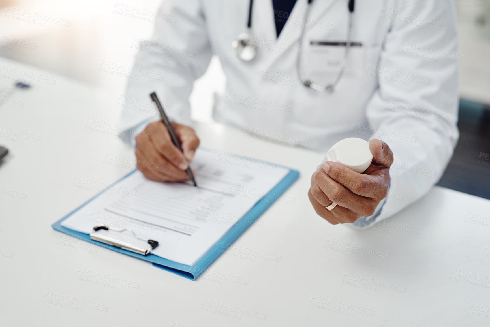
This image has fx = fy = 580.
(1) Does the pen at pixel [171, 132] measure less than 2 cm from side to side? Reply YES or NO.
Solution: YES
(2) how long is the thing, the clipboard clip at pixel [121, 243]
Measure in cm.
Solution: 8.6 cm
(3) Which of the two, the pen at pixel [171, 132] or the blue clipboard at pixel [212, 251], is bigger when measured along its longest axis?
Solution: The blue clipboard
